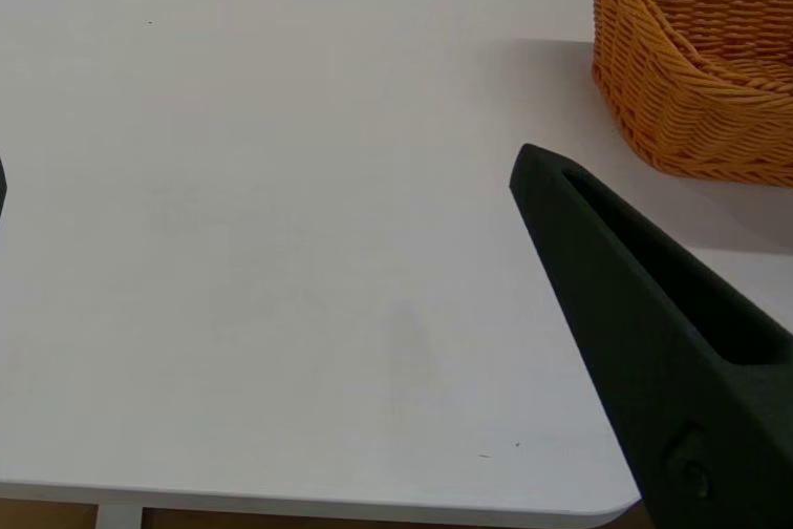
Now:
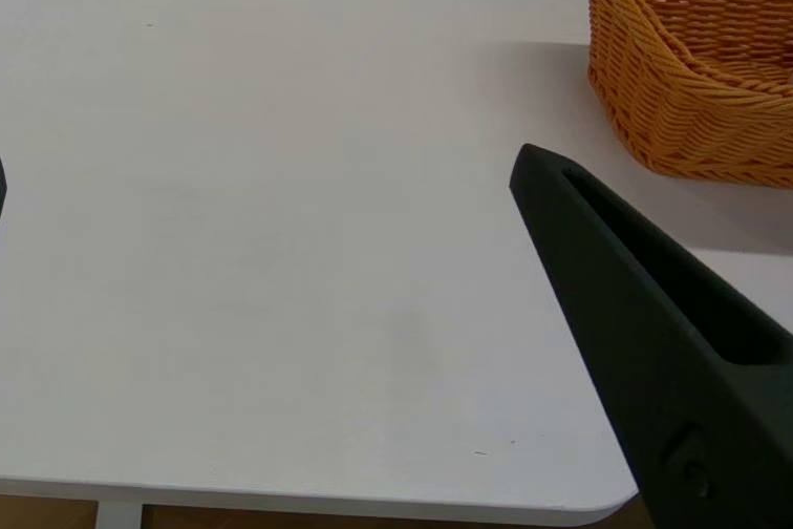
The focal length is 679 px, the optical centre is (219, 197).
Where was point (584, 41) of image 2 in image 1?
[589, 39]
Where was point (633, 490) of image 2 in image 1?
[635, 494]
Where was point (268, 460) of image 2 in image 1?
[269, 463]
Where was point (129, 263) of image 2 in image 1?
[129, 263]
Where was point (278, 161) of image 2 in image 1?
[279, 160]
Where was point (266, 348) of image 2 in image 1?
[268, 350]
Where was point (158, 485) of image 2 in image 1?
[157, 489]
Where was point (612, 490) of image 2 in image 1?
[616, 495]
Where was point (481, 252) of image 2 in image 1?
[485, 252]
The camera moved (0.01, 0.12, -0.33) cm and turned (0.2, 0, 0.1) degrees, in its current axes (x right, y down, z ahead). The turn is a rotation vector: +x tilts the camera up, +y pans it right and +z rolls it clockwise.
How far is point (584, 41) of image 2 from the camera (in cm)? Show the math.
Match in image 1: (589, 39)
Lens distortion: small
With the camera's turn undone = (589, 39) rotated by (-0.2, 0, -0.1) degrees = (588, 41)
Shift in x = 588 - 584 = 4 px, too small to triangulate
Estimated depth ≈ 52.3 cm
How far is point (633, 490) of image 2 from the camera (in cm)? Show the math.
Match in image 1: (635, 494)
Lens distortion: small
With the camera's turn undone = (635, 494) rotated by (-0.2, 0, -0.1) degrees = (636, 496)
Shift in y = 496 - 490 = 6 px, too small to triangulate
Estimated depth ≈ 27.5 cm
